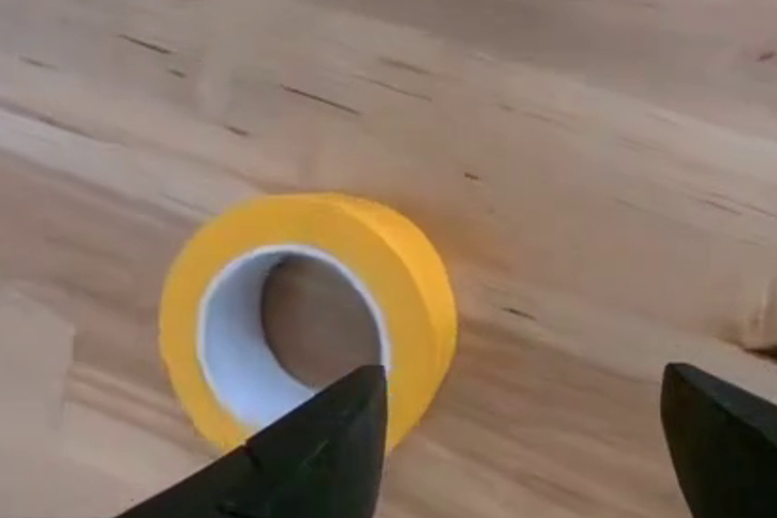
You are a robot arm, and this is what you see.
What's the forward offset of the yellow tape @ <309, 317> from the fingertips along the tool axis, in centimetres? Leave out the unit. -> 4
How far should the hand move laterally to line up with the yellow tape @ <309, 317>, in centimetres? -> 5 to the left
